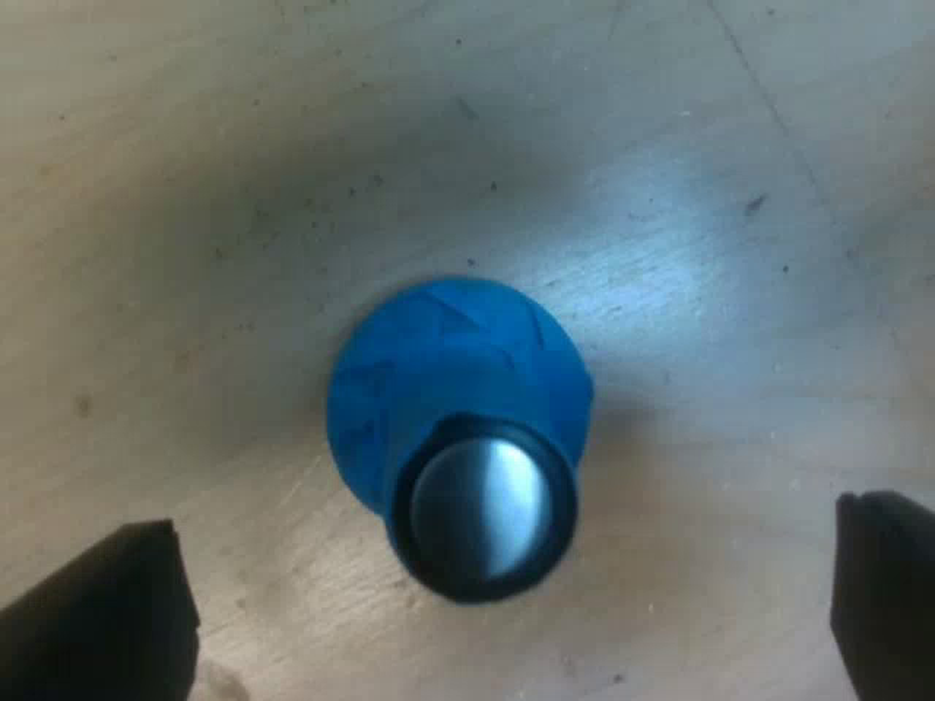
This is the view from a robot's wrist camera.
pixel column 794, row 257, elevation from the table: 0.000 m
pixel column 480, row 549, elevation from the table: 0.071 m
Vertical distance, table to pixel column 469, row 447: 0.071 m
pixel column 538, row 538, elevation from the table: 0.070 m
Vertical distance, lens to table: 0.180 m
